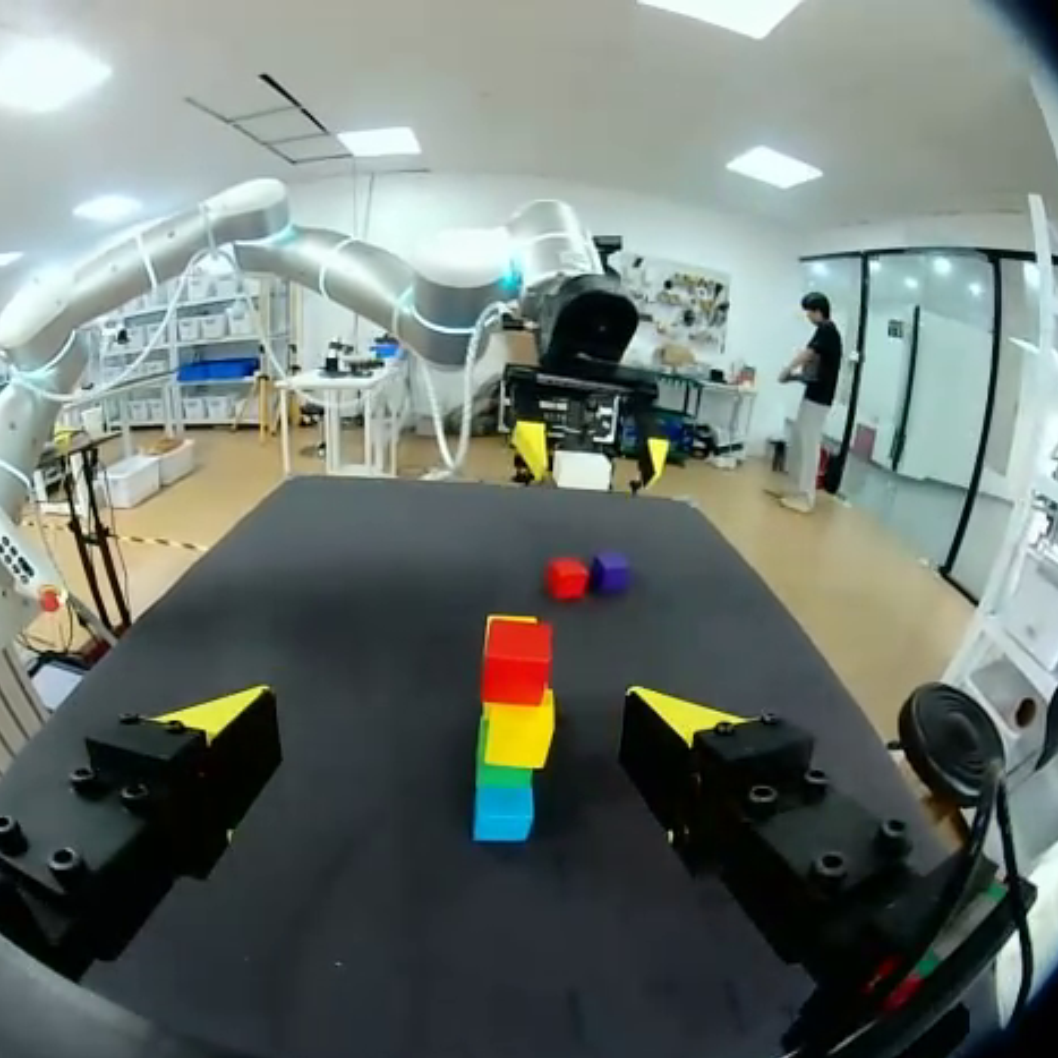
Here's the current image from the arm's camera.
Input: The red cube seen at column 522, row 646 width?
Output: around 3.0cm
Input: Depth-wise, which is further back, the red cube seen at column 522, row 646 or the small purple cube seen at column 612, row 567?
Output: the small purple cube
